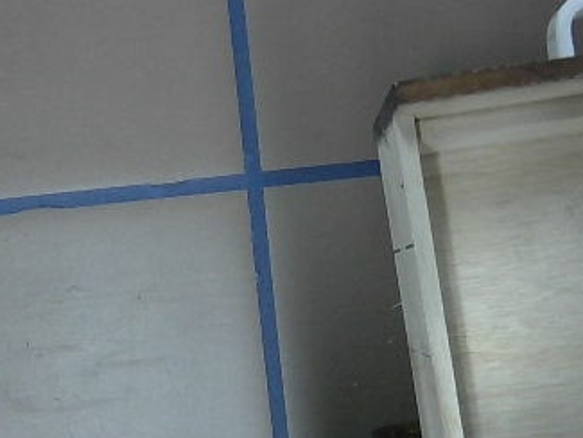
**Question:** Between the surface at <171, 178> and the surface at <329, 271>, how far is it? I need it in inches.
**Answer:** 4.5 in

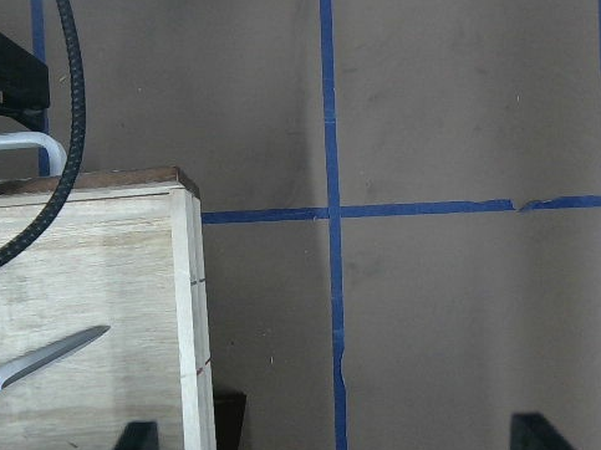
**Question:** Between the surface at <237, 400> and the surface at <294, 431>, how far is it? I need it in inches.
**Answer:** 2.3 in

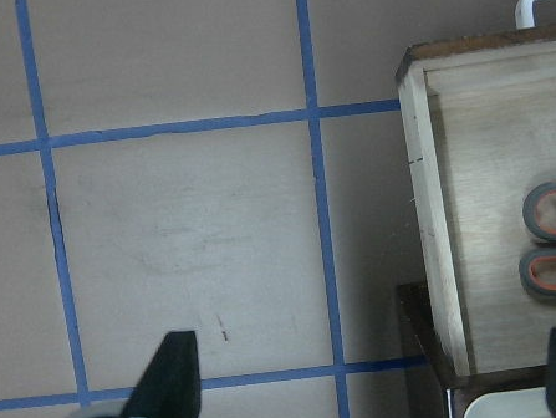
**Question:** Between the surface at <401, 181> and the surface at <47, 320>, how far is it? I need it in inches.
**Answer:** 13.7 in

